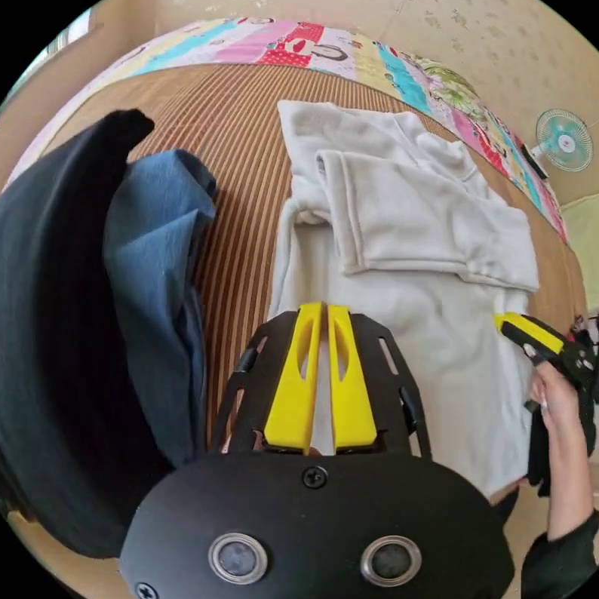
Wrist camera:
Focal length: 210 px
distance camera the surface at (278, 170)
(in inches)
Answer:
8.5 inches
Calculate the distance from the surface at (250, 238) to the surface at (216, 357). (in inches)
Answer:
4.3 inches
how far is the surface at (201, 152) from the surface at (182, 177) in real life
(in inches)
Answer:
3.7 inches
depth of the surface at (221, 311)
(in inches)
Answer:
6.8 inches
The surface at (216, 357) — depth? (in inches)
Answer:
6.5 inches
